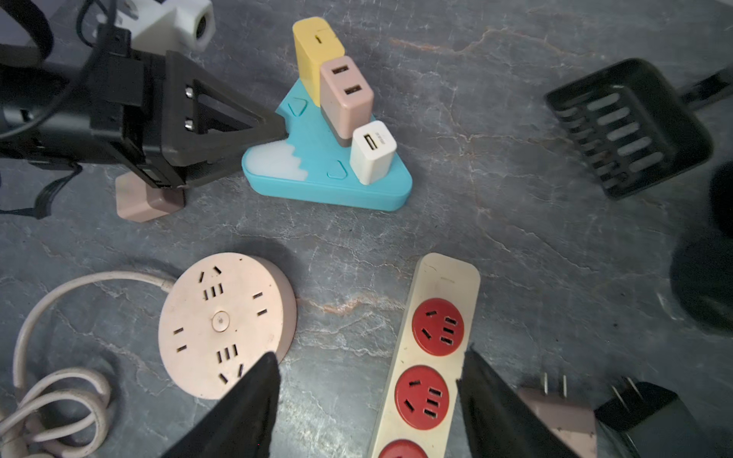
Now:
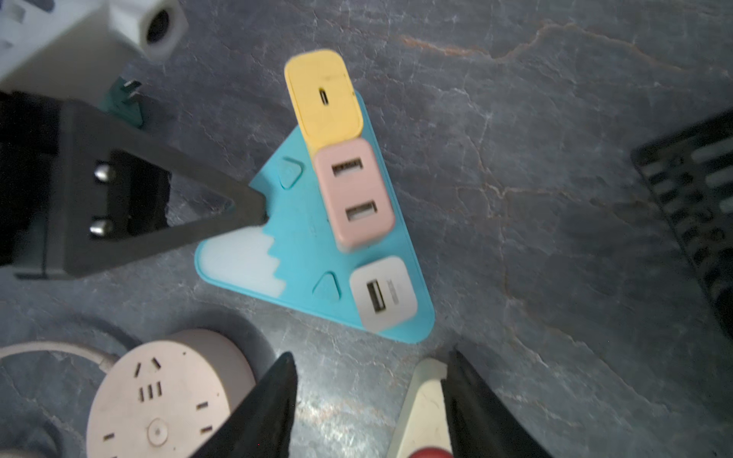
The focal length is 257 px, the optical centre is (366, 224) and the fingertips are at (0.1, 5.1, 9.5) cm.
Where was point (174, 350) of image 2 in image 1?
[232, 258]
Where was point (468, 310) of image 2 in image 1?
[451, 219]
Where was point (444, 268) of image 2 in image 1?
[432, 193]
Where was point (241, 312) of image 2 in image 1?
[277, 239]
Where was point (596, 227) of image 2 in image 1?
[533, 156]
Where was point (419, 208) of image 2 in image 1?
[411, 153]
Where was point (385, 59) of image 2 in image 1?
[379, 54]
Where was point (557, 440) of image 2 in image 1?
[521, 300]
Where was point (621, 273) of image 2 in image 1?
[552, 184]
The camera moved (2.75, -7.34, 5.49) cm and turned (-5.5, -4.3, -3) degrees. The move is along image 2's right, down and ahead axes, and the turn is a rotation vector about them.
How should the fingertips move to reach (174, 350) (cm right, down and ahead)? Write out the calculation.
Match in image 1: (232, 258)
Lens distortion: small
Corrected for the turn = (232, 258) rotated by (5.5, 4.3, 3) degrees = (256, 226)
Parallax in y = 226 - 350 = -124 px
Pixels from centre = 226 - 224 = 2 px
Depth = (focal length * move down - pixels from centre * move ahead) / parallax = (257 * (-7.34) - 2 * 5.49) / (-124) = (-1886.38 - 10.98) / (-124) = -1897.36 / (-124) = 15.3 cm
Right of the camera ~ -11.5 cm
Down from the camera ~ 7.1 cm
From the fingertips = (right, down, depth) - fingertips = (-11.5, 7.1, 15.3) - (0.1, 5.1, 9.5) = (-11.6, 2.0, 5.8) cm
Between the fingers? no
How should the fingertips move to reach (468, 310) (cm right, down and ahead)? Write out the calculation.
Match in image 1: (451, 219)
Lens distortion: small
Corrected for the turn = (451, 219) rotated by (5.5, 4.3, 3) degrees = (474, 199)
Parallax in y = 199 - 310 = -111 px
Pixels from centre = 199 - 224 = -25 px
Depth = (focal length * move down - pixels from centre * move ahead) / parallax = (257 * (-7.34) - (-25) * 5.49) / (-111) = (-1886.38 - (-137.25)) / (-111) = -1749.13 / (-111) = 15.8 cm
Right of the camera ~ 6.2 cm
Down from the camera ~ 4.9 cm
From the fingertips = (right, down, depth) - fingertips = (6.2, 4.9, 15.8) - (0.1, 5.1, 9.5) = (6.1, -0.2, 6.3) cm
Between the fingers? no
